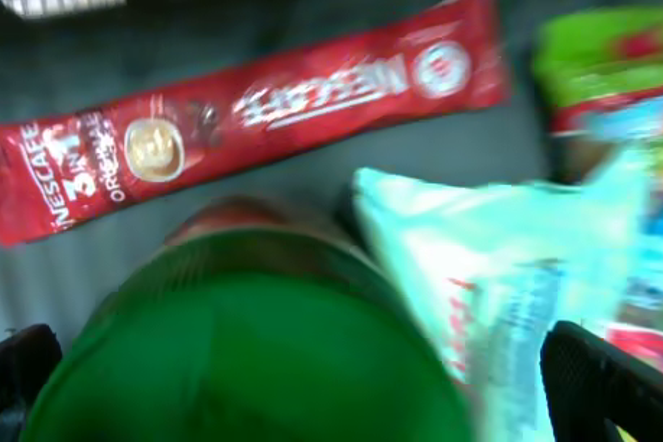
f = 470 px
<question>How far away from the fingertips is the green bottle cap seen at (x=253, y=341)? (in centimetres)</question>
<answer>3.9 cm.</answer>
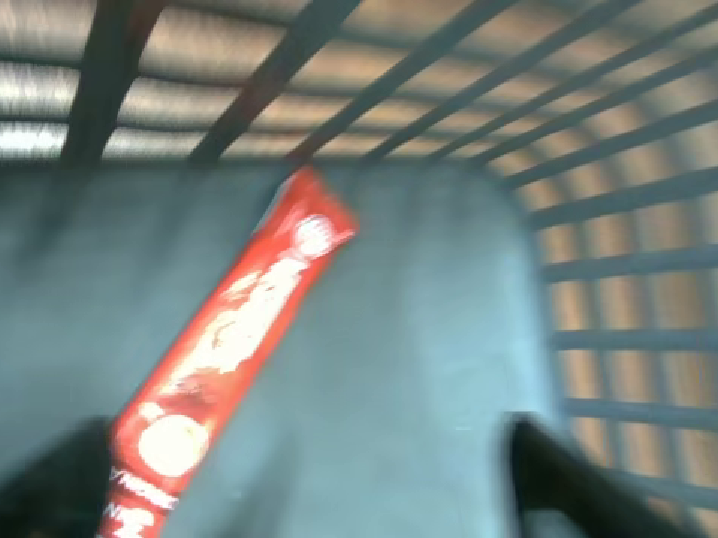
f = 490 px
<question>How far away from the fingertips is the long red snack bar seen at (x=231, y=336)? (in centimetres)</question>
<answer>8.4 cm.</answer>
